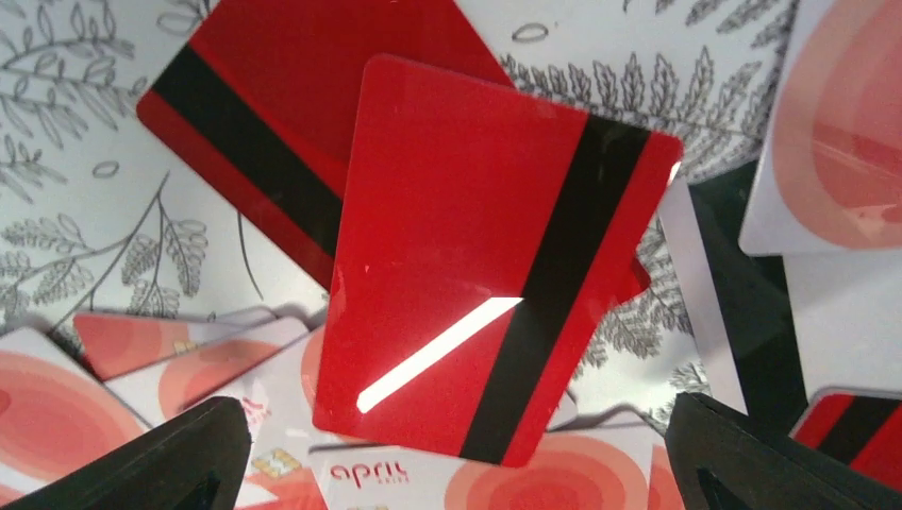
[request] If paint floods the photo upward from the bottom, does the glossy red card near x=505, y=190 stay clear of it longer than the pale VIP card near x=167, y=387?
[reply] yes
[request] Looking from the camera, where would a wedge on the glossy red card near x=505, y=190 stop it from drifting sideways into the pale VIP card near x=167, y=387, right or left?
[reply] left
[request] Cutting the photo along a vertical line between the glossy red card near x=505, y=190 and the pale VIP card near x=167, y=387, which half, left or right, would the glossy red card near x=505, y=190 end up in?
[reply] right
